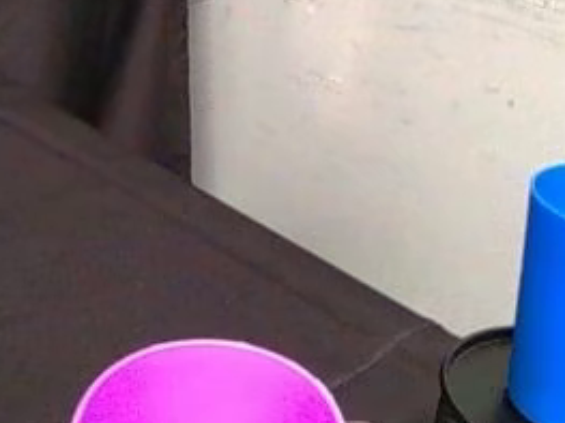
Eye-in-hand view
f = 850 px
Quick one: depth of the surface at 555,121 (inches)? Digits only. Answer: 29.3
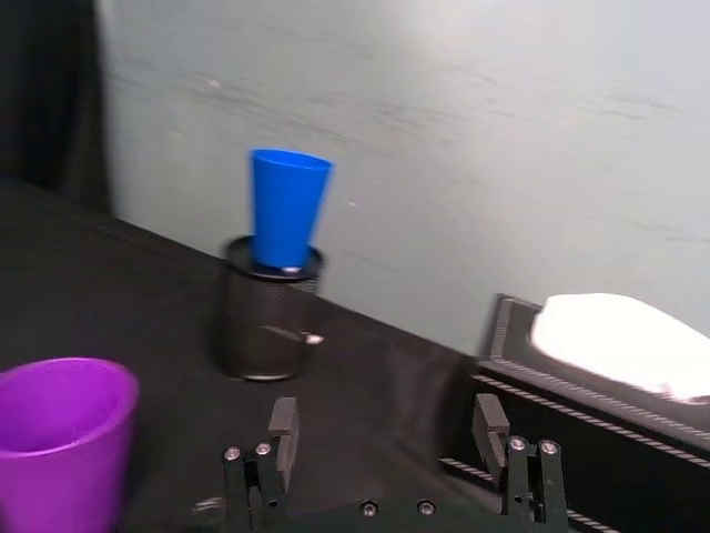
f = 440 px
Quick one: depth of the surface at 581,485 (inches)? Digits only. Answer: 10.7
